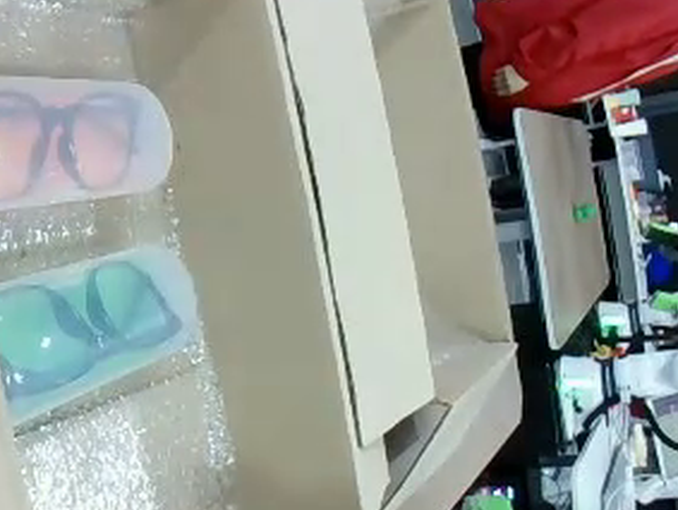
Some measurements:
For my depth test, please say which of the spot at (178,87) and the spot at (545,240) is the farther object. the spot at (545,240)
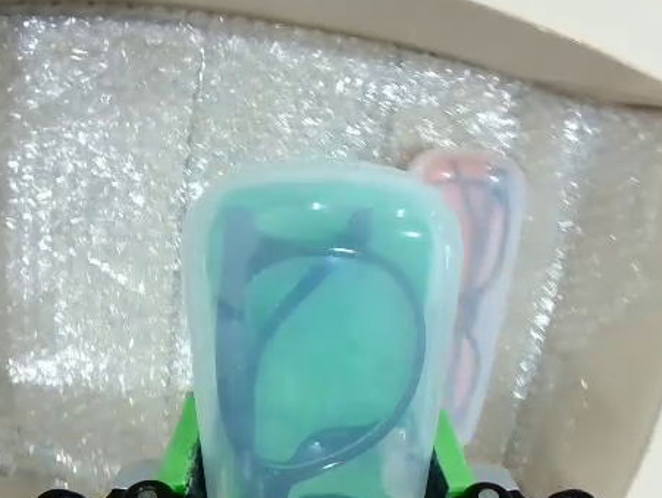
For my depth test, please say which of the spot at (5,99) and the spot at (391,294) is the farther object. the spot at (5,99)
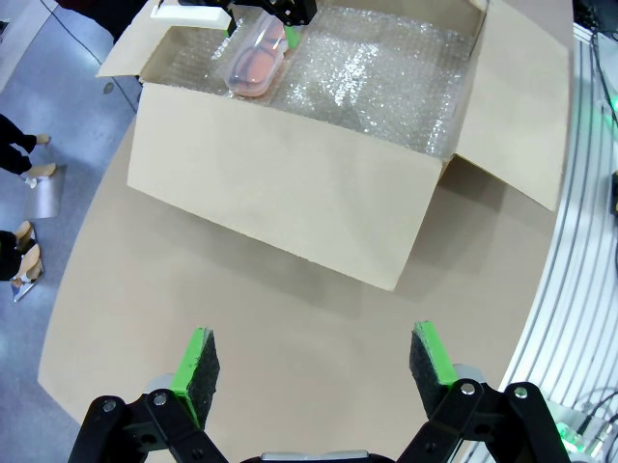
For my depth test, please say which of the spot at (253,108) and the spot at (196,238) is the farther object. the spot at (196,238)
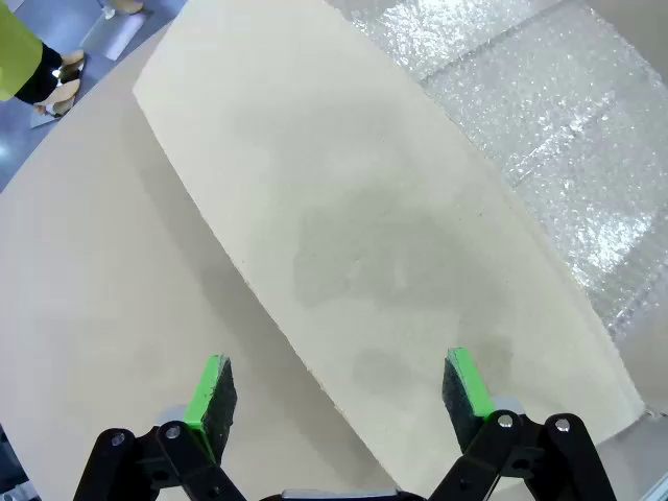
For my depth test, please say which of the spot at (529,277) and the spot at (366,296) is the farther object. the spot at (366,296)
